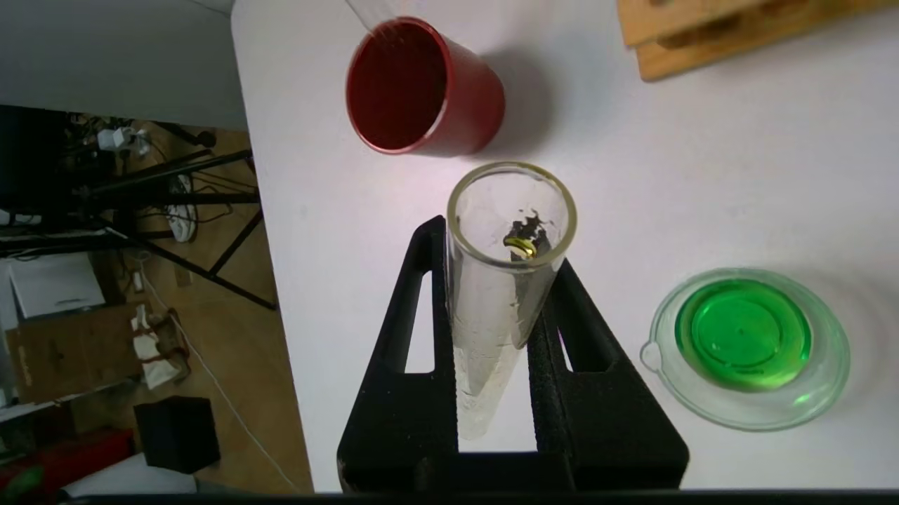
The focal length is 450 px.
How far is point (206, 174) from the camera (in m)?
1.807
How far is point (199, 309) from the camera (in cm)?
202.1
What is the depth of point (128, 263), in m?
2.296
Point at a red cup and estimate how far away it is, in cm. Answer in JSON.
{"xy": [425, 99], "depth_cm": 35.3}
